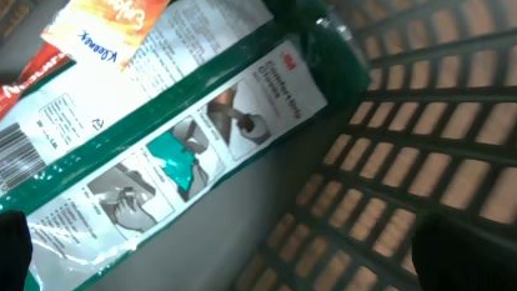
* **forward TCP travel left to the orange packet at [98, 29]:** 7 inches.
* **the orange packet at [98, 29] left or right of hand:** Left.
